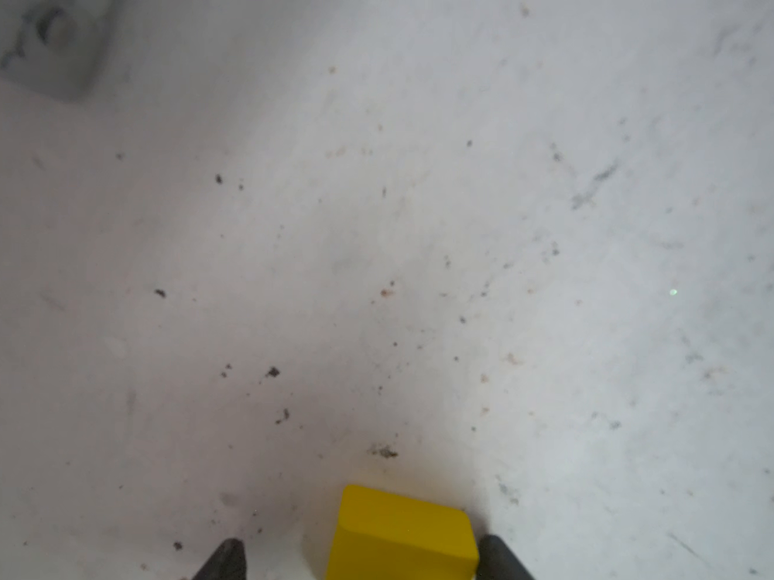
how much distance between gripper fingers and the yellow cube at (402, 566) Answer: 0.017 meters away.
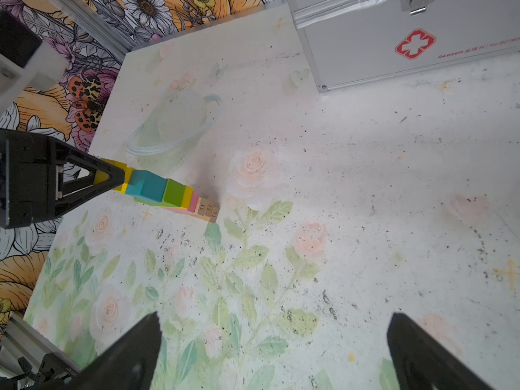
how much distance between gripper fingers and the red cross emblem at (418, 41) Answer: 0.324 meters away.
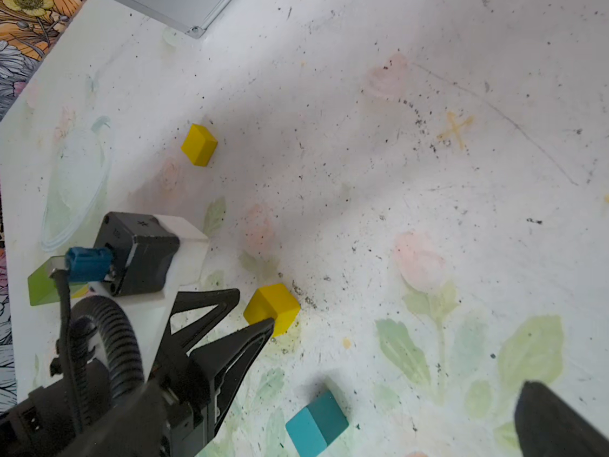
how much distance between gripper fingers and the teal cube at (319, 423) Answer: 0.206 meters away.
